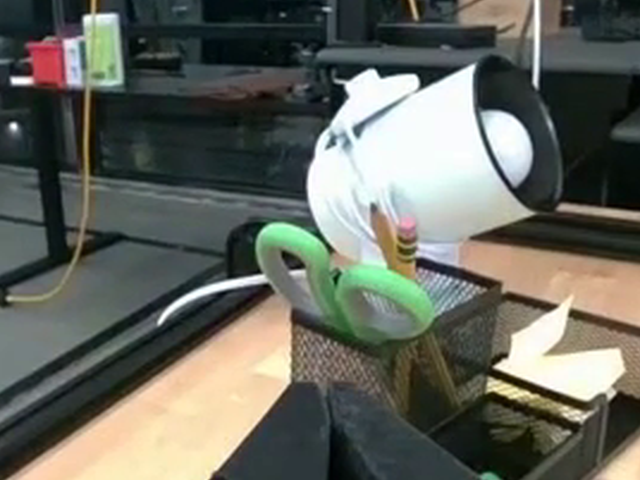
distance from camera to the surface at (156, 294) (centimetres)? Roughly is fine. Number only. 276
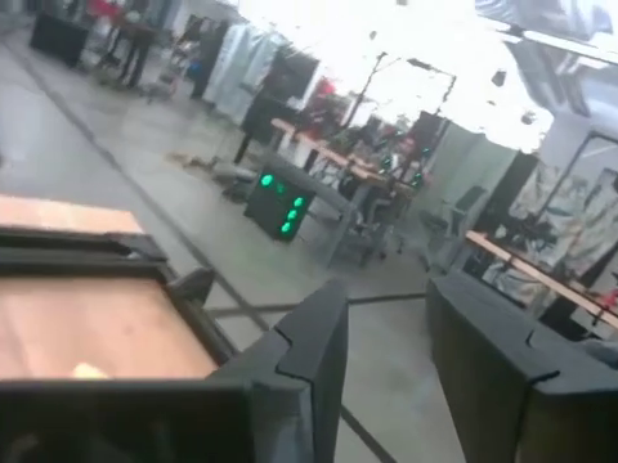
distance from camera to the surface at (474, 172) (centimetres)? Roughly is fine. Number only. 399
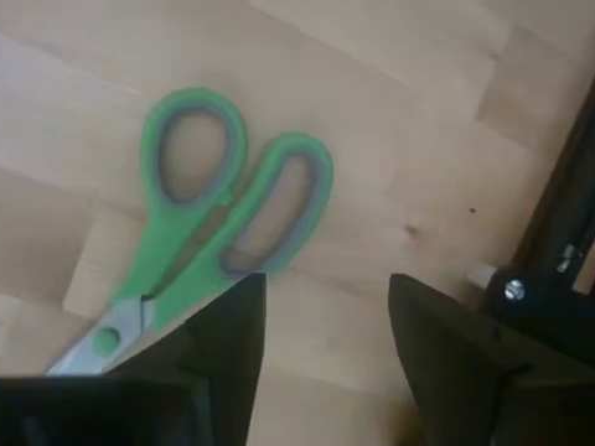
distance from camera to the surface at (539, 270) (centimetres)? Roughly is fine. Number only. 18
